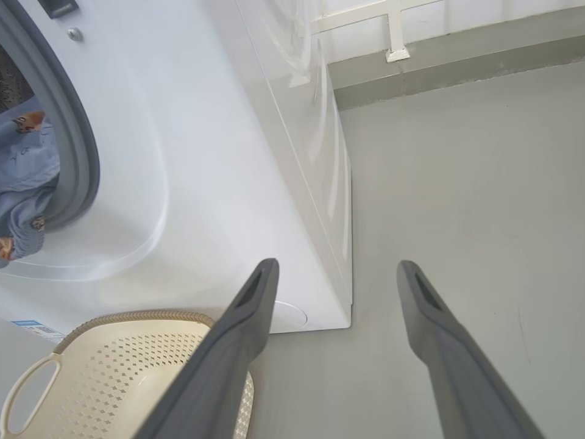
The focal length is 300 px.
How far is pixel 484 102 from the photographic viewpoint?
703 millimetres

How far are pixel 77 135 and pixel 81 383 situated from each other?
0.39 meters

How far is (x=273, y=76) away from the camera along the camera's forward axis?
0.790 feet

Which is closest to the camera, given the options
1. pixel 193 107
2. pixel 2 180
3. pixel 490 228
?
pixel 193 107

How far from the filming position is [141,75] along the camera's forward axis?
0.20 meters

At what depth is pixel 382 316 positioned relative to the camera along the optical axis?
41.6 cm

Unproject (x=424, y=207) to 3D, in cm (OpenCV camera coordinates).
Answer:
(24.6, -2.3, 53.0)

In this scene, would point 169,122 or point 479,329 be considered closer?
point 169,122

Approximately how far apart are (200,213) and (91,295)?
0.25 m

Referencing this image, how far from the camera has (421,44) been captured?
0.89 meters

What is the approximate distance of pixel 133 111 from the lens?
0.753 feet

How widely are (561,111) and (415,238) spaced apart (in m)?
0.48

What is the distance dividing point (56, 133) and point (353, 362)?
39.7cm

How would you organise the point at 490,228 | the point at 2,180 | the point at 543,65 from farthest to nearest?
1. the point at 543,65
2. the point at 490,228
3. the point at 2,180

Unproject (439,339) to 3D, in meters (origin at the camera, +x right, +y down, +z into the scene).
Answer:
(0.034, 0.028, 0.065)

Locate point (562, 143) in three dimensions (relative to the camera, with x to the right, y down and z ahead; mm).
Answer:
(532, -150, 515)

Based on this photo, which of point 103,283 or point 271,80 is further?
point 103,283

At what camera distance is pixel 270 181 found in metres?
0.24

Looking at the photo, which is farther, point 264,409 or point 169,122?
point 264,409

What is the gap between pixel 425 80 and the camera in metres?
0.79

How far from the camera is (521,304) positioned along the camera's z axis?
0.35m

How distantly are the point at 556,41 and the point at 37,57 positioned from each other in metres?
1.04

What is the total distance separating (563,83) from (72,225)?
1.03m
